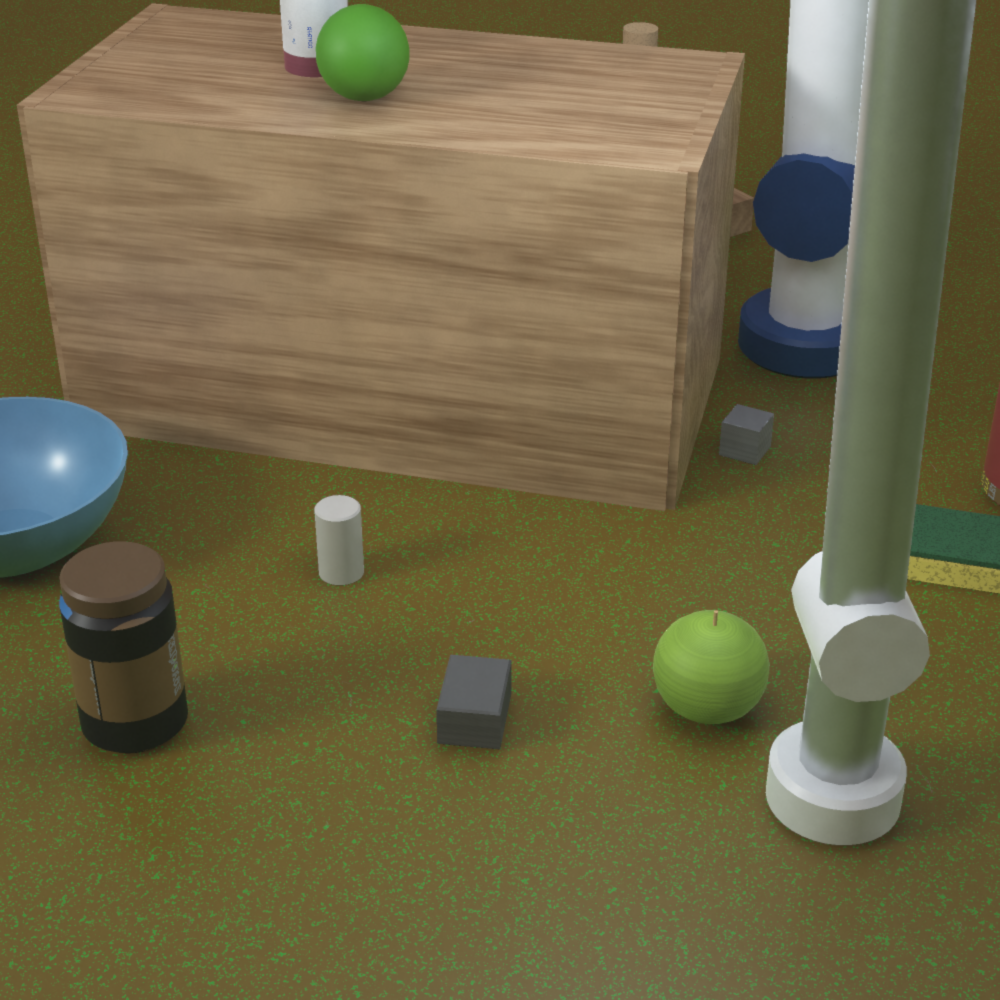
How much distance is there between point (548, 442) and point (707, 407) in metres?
0.191

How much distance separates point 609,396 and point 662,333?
0.216 ft

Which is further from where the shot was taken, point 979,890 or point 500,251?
point 500,251

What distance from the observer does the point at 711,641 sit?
1043 mm

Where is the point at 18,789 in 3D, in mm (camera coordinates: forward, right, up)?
(1028, -288, -173)

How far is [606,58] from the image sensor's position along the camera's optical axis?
1.312m

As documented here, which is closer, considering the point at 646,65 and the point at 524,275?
the point at 524,275

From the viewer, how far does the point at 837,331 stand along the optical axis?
1.436m

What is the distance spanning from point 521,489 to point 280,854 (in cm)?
40.3

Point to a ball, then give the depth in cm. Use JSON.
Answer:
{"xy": [362, 52], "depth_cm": 119.0}

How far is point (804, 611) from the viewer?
0.946 meters

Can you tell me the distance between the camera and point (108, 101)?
1.235 meters

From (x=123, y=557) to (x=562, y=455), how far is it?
37.4cm

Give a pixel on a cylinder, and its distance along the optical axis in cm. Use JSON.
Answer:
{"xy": [339, 540], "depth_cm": 117.5}

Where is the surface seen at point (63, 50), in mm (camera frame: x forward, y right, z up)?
(2114, -536, 552)

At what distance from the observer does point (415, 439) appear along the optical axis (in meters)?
1.296

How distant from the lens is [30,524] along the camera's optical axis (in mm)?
1253

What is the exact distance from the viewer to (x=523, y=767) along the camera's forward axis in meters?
1.045

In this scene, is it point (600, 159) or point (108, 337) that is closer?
point (600, 159)
